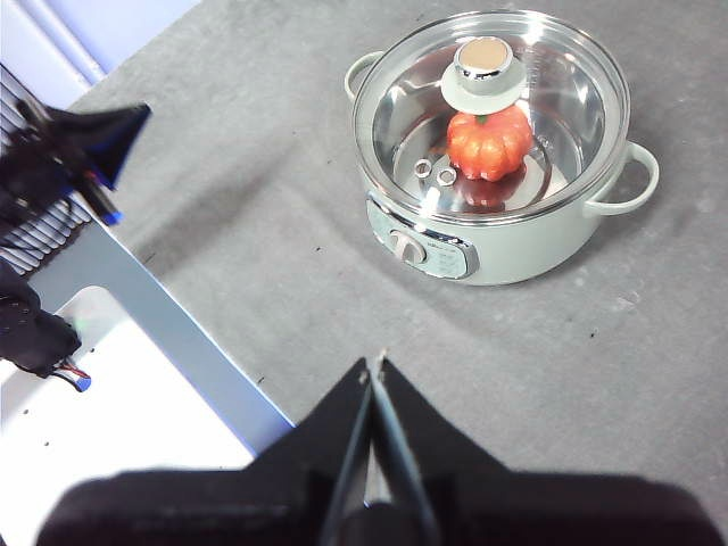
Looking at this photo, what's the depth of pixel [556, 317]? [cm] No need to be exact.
approx. 50 cm

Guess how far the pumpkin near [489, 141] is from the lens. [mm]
approx. 473 mm

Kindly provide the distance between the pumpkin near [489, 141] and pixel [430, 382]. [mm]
approx. 234 mm

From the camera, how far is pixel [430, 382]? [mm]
approx. 495 mm

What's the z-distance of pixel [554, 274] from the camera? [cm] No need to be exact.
approx. 52 cm

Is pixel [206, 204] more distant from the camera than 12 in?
yes

